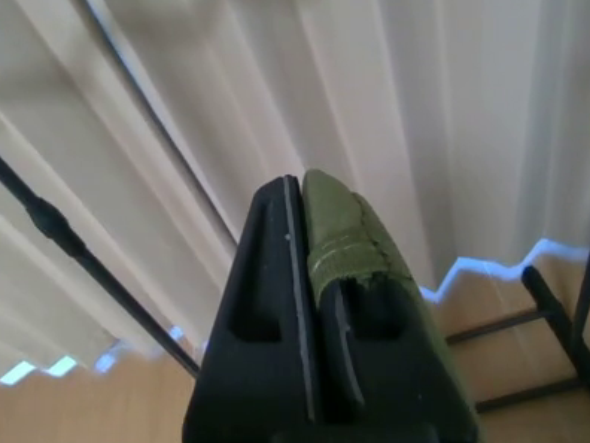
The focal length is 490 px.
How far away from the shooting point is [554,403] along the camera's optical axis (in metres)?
1.033

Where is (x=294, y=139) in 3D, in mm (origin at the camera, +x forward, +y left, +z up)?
(840, 3, 143)

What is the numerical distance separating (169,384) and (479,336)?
2.633 ft

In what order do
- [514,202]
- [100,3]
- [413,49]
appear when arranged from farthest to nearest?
[514,202] → [413,49] → [100,3]

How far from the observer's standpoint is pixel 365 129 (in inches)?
34.88

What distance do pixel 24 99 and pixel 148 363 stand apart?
2.883 ft

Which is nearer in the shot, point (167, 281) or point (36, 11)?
point (36, 11)

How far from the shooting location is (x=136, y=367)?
4.508 ft

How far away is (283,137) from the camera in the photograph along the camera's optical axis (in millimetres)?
843

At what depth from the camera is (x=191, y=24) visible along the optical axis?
0.710 meters

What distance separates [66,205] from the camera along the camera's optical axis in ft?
2.917

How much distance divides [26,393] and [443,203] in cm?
131.4

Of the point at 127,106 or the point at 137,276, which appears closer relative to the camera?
the point at 127,106

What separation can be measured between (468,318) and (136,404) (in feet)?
2.928

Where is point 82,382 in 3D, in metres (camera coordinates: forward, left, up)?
(1.398, 0.625, -0.473)

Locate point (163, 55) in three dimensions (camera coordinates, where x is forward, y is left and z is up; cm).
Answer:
(70.5, 19.6, 24.6)

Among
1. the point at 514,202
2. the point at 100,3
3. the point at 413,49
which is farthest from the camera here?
the point at 514,202

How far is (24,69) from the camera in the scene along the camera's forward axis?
0.706 meters

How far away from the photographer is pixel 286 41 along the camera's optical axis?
74.1 centimetres

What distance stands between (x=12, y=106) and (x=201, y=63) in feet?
0.980

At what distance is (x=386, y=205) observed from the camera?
103.8 centimetres

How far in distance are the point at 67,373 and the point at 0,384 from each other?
25.0 centimetres

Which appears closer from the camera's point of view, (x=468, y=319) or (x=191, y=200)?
(x=191, y=200)
